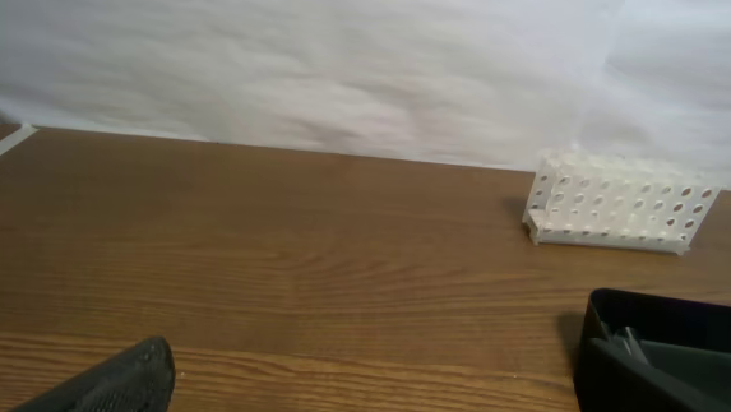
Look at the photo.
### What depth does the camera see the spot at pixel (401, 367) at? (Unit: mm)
About 304 mm from the camera.

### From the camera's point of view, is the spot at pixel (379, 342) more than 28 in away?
No

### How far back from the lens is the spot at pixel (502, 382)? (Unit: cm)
30 cm or so.

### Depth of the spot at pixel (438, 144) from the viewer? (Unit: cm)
Looks like 62 cm.

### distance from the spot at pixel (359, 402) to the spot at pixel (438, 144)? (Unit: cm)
It comes to 43 cm.

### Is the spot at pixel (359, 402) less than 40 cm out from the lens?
Yes

